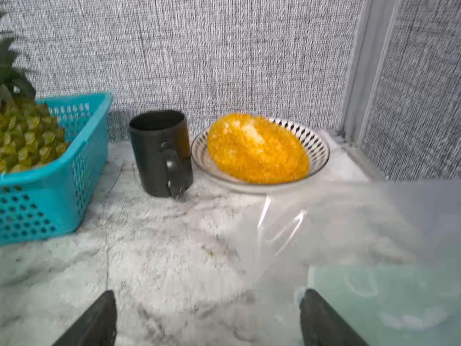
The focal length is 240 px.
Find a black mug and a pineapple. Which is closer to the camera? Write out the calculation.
Black mug: pixel (172, 141), depth ≈ 30.8 cm
Pineapple: pixel (9, 135), depth ≈ 24.0 cm
Depths: 24.0 < 30.8
Closer: pineapple
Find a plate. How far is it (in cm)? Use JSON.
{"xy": [316, 147], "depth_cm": 37.7}
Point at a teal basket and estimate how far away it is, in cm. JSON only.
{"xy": [27, 206], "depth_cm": 25.3}
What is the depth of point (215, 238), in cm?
27.9
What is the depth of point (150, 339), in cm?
19.8
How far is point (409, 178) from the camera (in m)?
0.39
